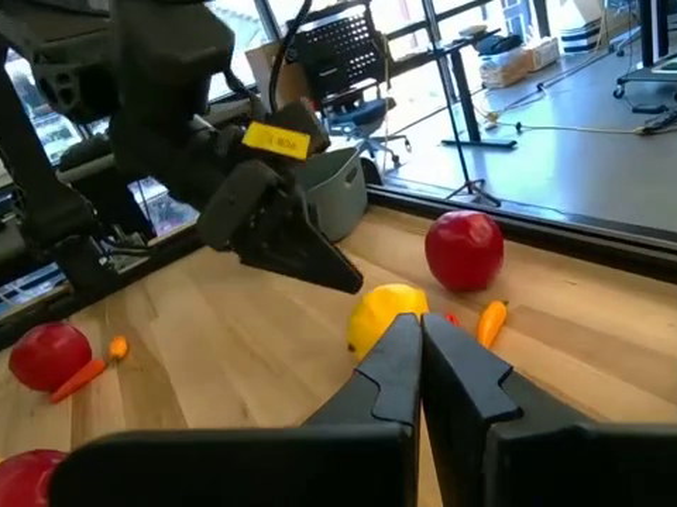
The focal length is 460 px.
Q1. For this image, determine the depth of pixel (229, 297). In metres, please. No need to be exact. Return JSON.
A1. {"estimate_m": 0.5}

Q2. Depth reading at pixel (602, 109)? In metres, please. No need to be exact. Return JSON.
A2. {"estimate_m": 3.2}

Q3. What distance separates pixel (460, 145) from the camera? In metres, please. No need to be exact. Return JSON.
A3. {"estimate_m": 3.2}

